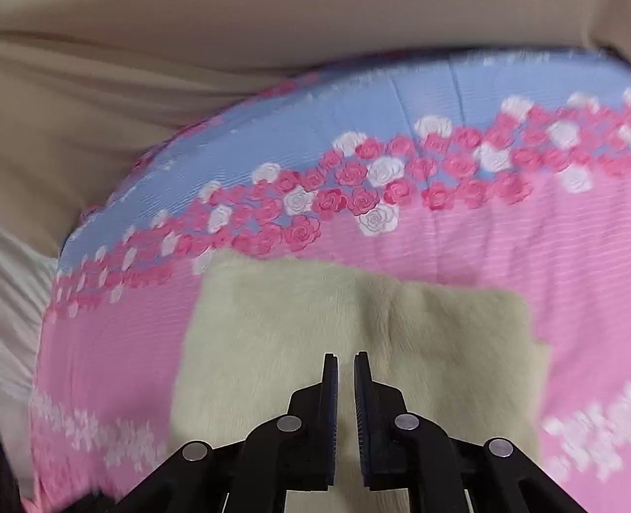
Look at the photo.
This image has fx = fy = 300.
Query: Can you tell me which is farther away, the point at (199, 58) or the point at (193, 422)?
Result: The point at (199, 58).
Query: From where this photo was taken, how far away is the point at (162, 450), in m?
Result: 0.242 m.
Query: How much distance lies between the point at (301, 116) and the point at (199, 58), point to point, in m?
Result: 0.193 m.
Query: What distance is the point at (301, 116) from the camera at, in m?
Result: 0.399 m.
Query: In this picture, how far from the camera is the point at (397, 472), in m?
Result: 0.059 m.
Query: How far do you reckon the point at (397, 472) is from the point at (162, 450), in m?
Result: 0.297 m.
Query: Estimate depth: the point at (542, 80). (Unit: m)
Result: 0.260 m.
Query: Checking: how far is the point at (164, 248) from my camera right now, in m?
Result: 0.386 m.
